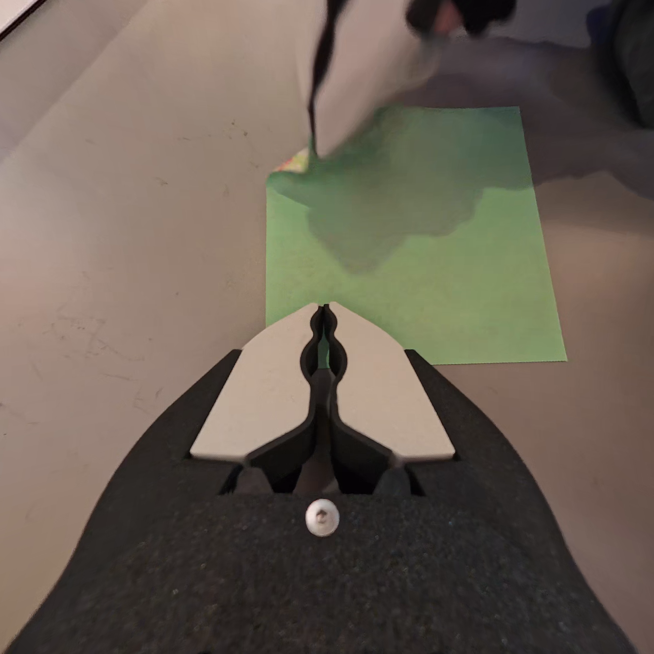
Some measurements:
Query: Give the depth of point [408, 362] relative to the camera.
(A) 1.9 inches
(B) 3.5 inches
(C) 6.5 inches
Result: B
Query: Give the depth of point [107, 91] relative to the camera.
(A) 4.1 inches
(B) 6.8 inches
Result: B
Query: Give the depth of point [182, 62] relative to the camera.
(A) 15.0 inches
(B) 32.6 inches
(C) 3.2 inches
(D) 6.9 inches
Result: D
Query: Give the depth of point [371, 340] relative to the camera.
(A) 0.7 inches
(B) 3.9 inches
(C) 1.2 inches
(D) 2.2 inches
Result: B
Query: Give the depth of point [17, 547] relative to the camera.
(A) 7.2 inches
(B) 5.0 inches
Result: B
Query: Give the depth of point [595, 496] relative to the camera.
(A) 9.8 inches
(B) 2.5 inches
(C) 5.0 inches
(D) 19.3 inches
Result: C
